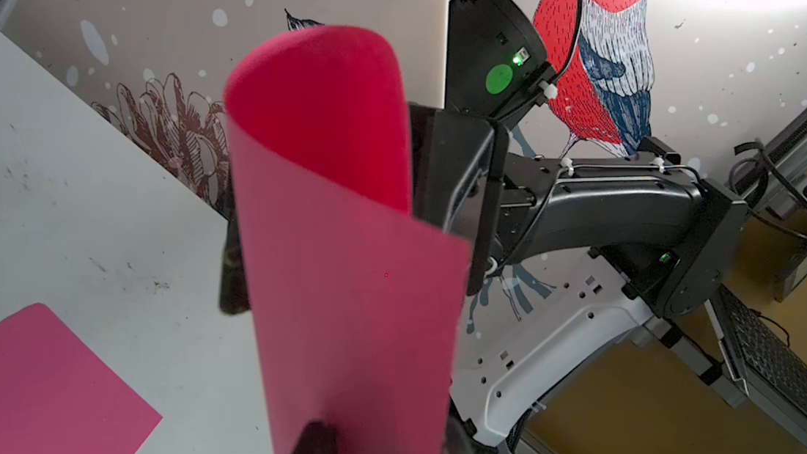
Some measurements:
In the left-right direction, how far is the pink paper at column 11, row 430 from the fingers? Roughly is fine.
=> Left 26 centimeters
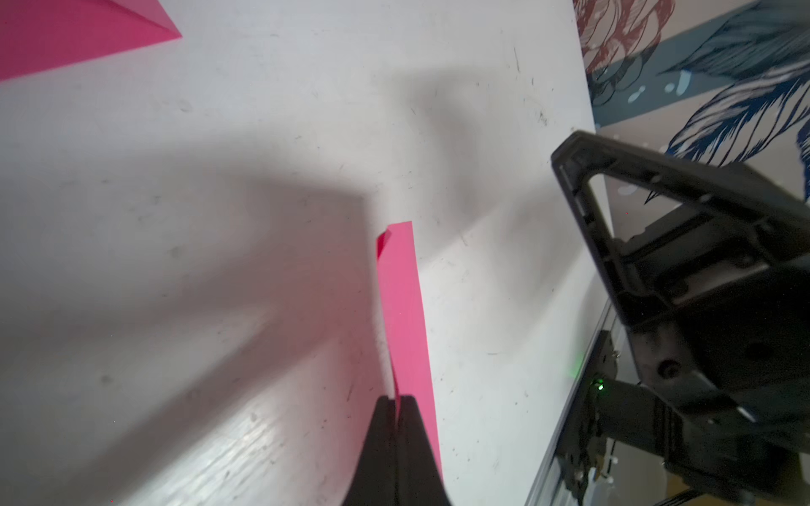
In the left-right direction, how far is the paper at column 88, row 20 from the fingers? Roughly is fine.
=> Left 10 centimeters
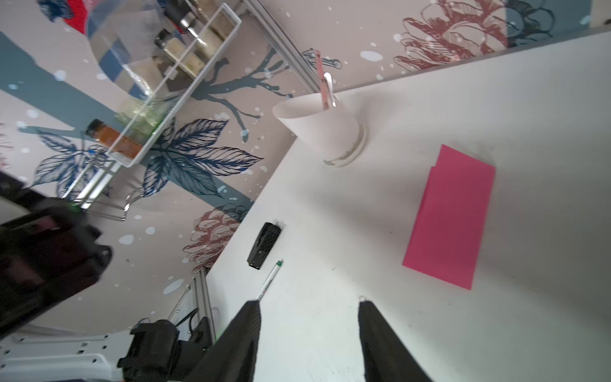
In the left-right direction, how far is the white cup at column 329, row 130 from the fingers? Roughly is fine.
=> Right 4 centimeters
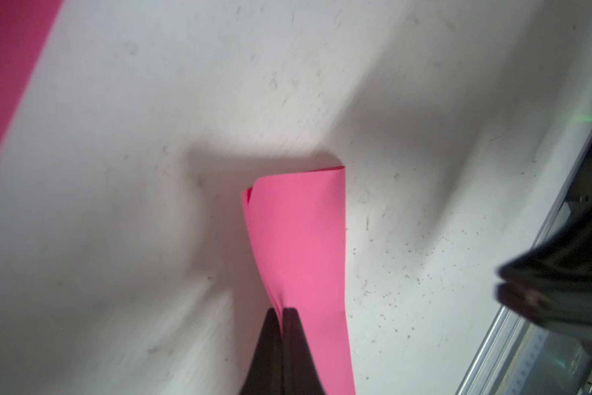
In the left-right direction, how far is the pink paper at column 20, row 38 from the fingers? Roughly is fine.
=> Left 8 centimeters
